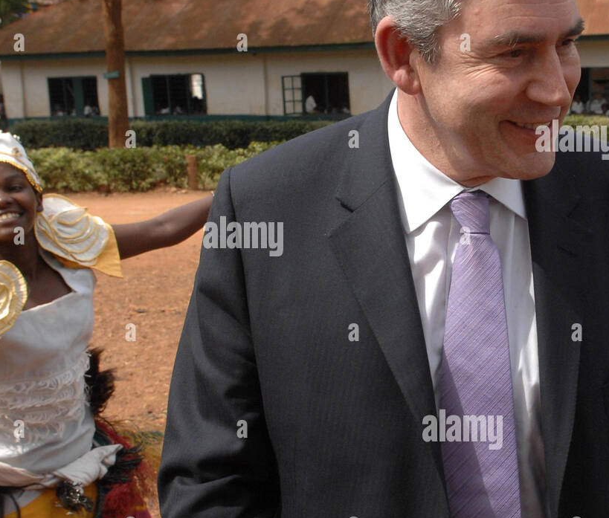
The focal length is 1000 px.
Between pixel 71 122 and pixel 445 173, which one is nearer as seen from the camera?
pixel 445 173

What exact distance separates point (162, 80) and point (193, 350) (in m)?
26.0

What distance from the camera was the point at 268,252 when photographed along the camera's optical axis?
1.82 metres

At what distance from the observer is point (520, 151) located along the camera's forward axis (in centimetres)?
170

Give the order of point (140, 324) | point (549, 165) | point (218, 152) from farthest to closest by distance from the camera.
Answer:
point (218, 152), point (140, 324), point (549, 165)

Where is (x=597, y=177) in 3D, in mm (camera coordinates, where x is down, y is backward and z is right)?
(-150, -1885, 538)

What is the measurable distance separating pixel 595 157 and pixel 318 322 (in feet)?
2.00

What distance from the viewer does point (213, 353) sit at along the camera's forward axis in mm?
1839

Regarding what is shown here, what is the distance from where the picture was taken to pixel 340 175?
1.89 metres

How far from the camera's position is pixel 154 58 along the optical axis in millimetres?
26809

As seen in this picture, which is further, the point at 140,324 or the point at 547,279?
the point at 140,324

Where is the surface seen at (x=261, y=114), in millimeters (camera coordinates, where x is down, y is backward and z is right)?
(-3766, -26091, -1123)

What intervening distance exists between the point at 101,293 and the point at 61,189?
10591mm

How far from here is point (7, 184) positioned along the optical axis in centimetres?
322

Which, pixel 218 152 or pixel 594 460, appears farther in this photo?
pixel 218 152

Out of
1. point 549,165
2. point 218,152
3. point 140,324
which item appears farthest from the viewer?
point 218,152

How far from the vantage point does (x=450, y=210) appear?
6.03 feet

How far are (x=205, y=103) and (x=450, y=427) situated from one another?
84.8ft

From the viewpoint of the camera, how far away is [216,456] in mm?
1805

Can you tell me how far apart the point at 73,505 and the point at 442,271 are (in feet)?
6.10

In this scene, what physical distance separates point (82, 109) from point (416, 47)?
27330 millimetres

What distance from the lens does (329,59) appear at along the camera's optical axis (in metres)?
25.3

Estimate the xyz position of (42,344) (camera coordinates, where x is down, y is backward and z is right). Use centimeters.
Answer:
(27, -312, -82)
